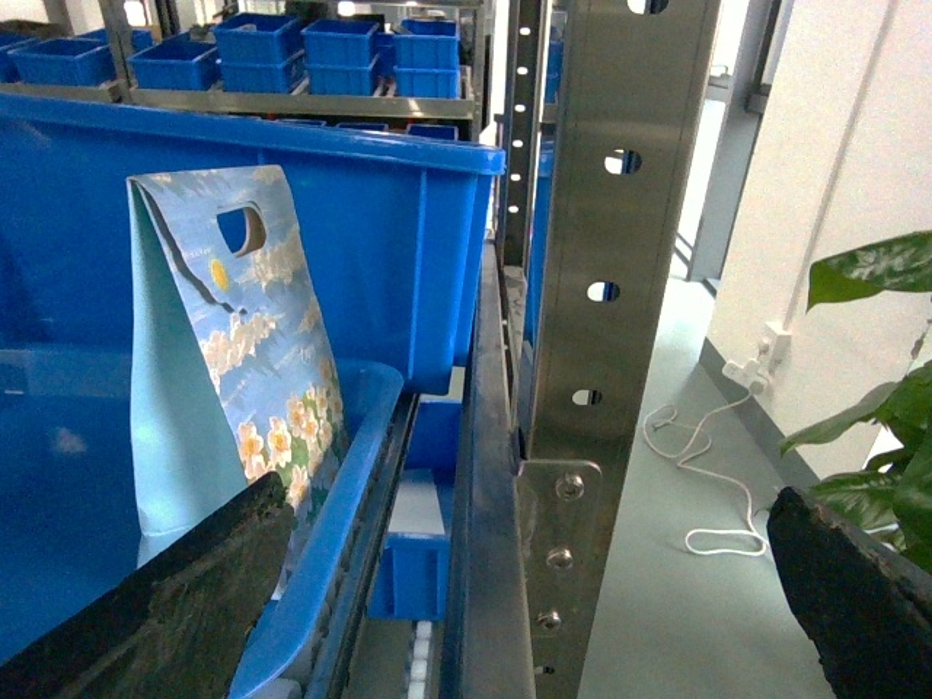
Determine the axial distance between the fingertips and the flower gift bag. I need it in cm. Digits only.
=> 8.9
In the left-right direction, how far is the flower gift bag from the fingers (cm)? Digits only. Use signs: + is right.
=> -9.5
